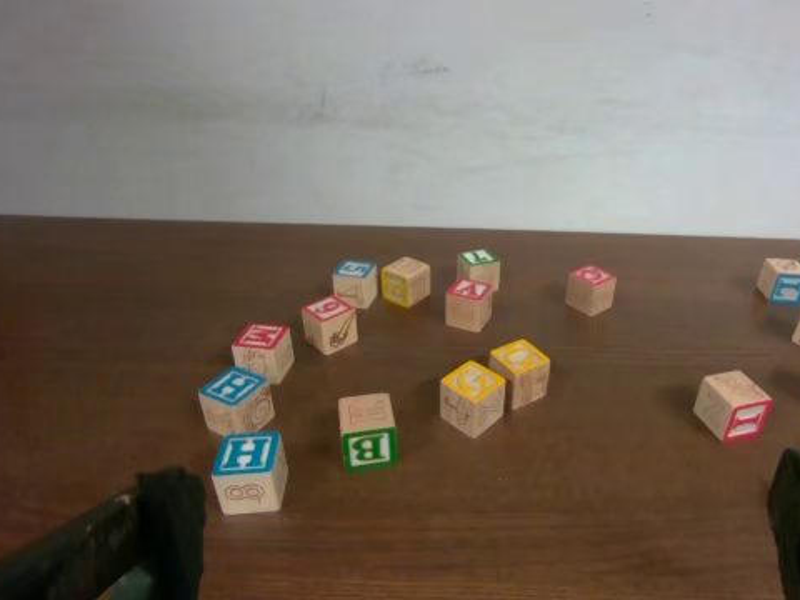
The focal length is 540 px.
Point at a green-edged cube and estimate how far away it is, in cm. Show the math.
Position in the image: (367, 419)
Opposite edges: (364, 396), (372, 469)
Apparent size = sqrt((372 - 364)**2 + (469 - 396)**2) = 73 px
Actual size ~ 4.2 cm
Distance from the camera = focal length * actual size / apparent size = 540 * 4.2 / 73 = 31.1 cm
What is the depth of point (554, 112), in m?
0.558
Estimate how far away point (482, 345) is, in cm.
42.3
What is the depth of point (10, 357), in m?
0.393
